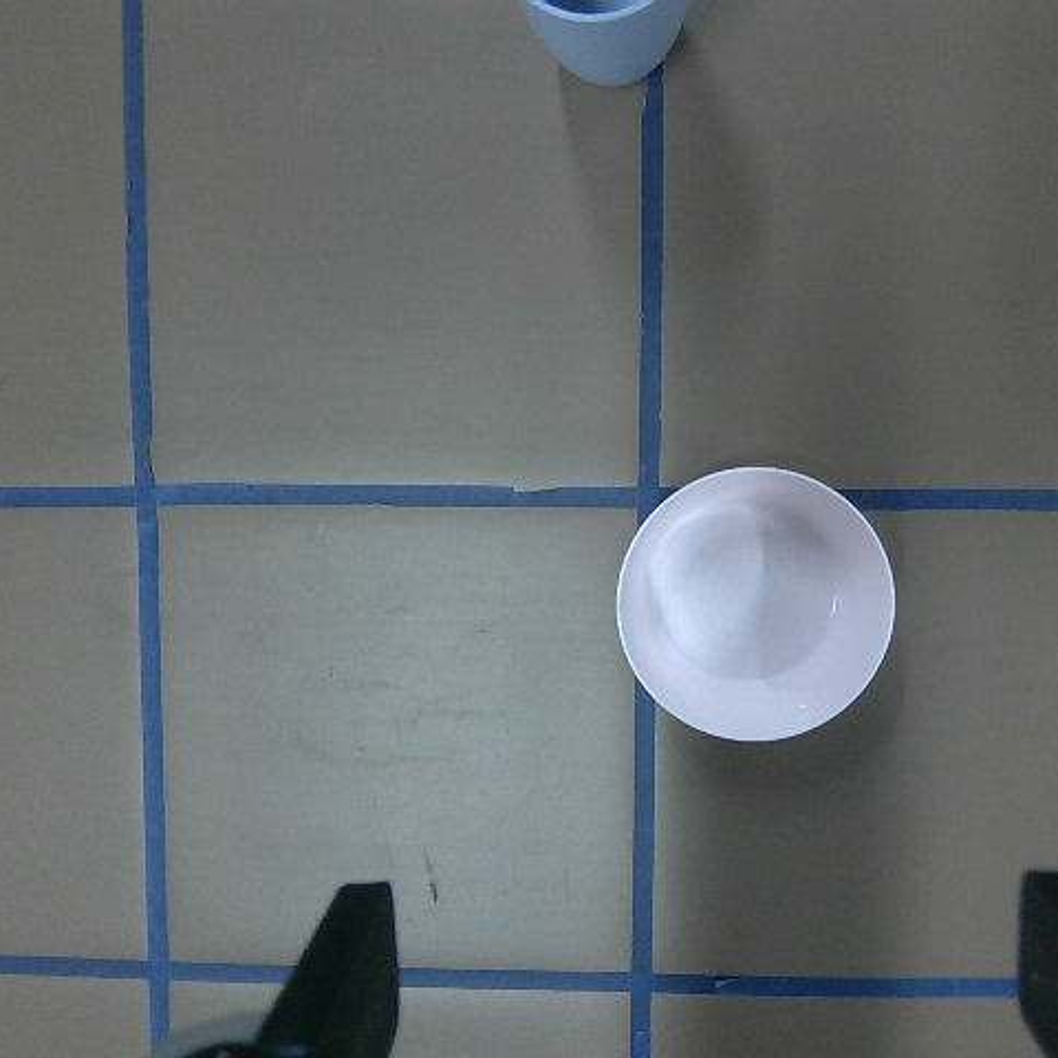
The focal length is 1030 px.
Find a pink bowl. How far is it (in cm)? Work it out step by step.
Location: (752, 602)
Edge pixels: (618, 605), (895, 605)
Size in the image = 895 - 618 = 277 px
Physical size ≈ 12.1 cm
Distance = focal length · physical size / size in the image = 1030 · 12.1 / 277 = 45.0 cm
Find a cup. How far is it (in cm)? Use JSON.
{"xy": [605, 34], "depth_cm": 38.6}
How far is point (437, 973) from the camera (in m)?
0.51
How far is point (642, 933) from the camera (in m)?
0.51
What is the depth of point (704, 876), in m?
0.51
